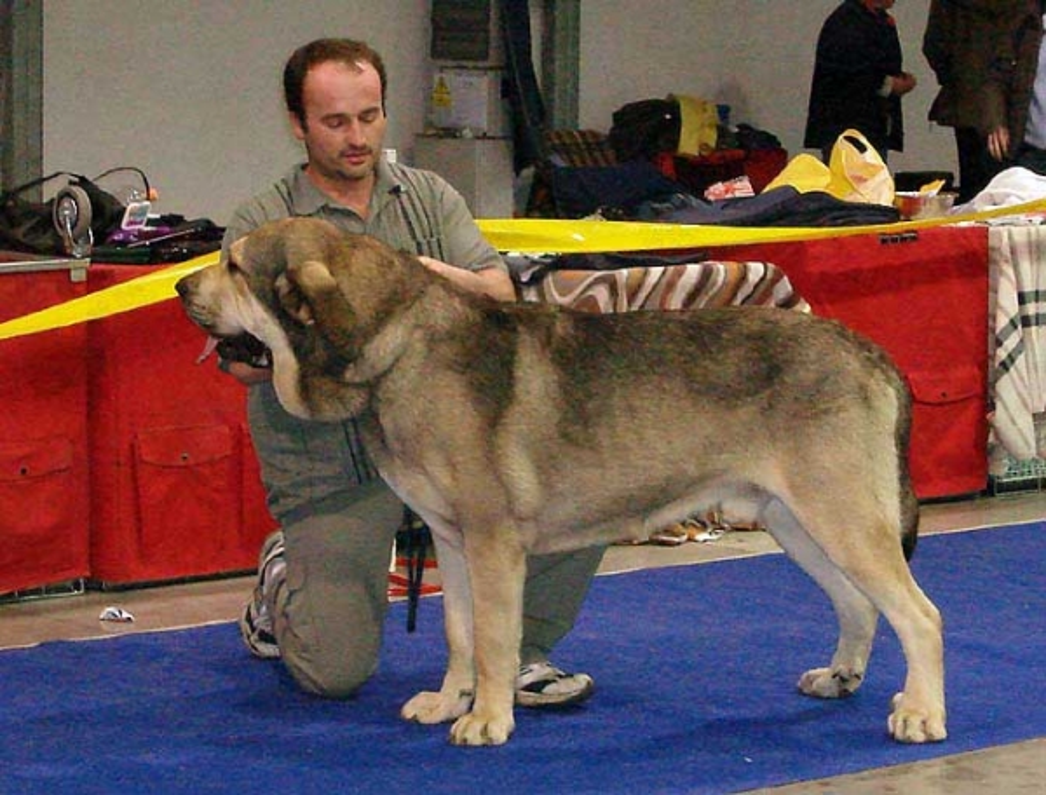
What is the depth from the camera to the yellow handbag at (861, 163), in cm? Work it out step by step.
Opposite edges: (856, 129), (856, 202)
Physical size across the view ≈ 29.5 cm
Size in the image = 202 − 129 = 73 px
Focal length ≈ 2020 px
Depth = focal length × physical size / size in the image = 2020 × 29.5 / 73 = 816.3 cm
